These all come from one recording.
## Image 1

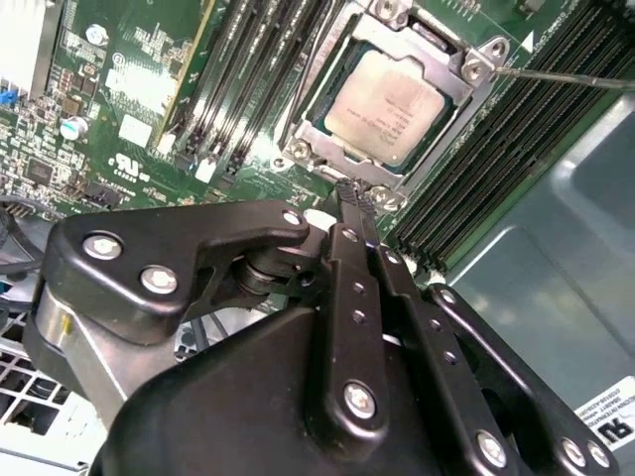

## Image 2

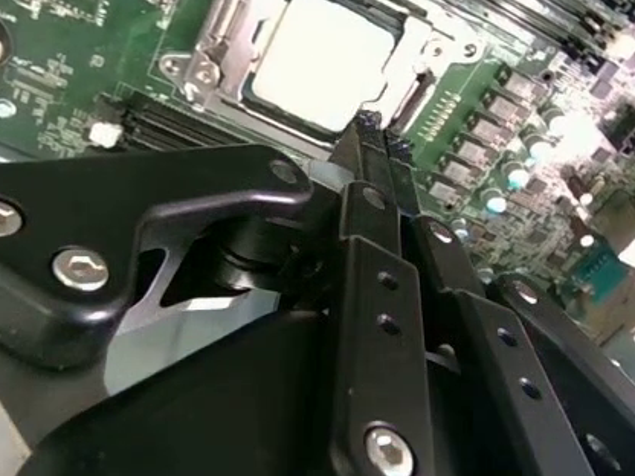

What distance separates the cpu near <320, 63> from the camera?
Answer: 21.4 cm
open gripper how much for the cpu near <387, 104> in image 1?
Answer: 4.3 cm
